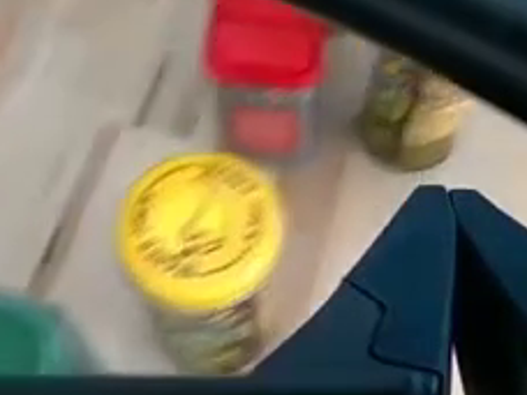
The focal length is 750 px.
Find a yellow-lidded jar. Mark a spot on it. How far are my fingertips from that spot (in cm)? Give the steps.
Where the fingertips would meet: pixel (449, 219), depth ≈ 10.9 cm
Yellow-lidded jar: pixel (197, 236), depth ≈ 22.0 cm
Ahead = object depth - fingertip depth = 22.0 - 10.9 = 11.1 cm
Right of the fingertips ≈ -6.3 cm
Down from the fingertips ≈ 2.4 cm
Total distance = sqrt(ahead^2 + right^2 + down^2) = sqrt(11.1^2 + (-6.3)^2 + 2.4^2) = 13.0 cm
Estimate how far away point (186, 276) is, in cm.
21.4
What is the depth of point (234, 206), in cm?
22.7
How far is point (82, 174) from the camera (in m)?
0.34
